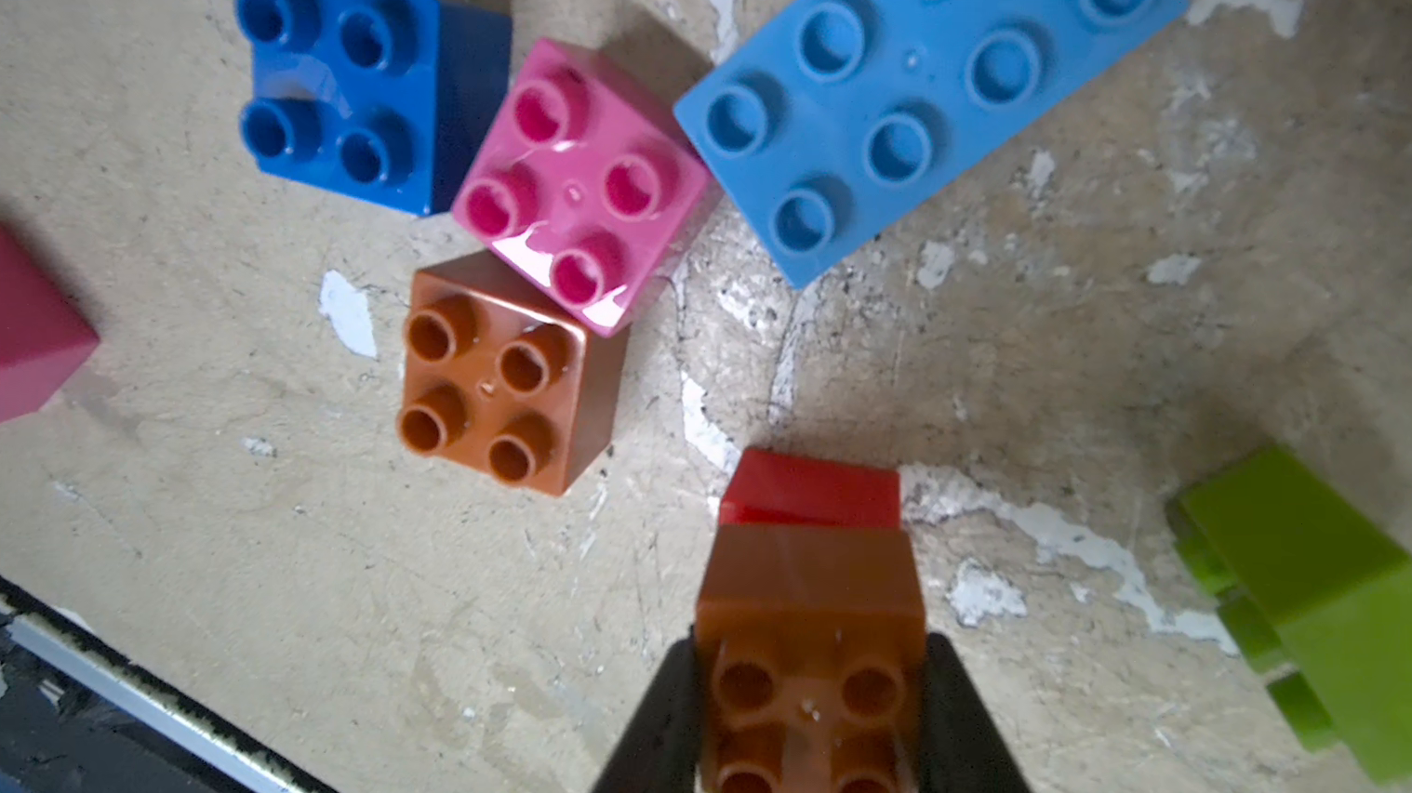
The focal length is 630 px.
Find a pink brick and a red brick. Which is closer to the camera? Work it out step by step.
Pink brick: at (583, 185), depth ≈ 9.6 cm
Red brick: at (809, 486), depth ≈ 11.6 cm
Comparison: 9.6 < 11.6
Closer to the camera: pink brick
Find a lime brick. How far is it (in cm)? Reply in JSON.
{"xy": [1342, 612], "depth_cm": 8.4}
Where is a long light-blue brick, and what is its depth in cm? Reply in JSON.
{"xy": [926, 31], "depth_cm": 8.4}
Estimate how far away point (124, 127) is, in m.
0.127
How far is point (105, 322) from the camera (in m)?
0.141
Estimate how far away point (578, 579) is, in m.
0.141
